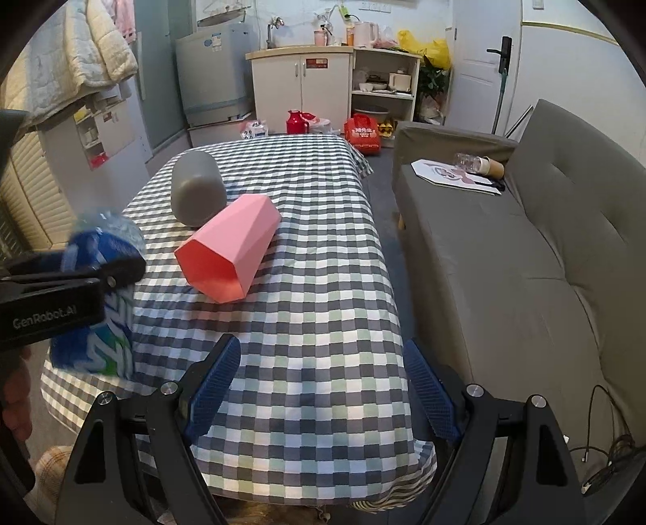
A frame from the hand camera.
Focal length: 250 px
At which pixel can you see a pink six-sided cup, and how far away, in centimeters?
[230, 254], 16.8 cm

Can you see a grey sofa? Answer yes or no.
Yes

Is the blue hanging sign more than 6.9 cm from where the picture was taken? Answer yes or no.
Not in frame

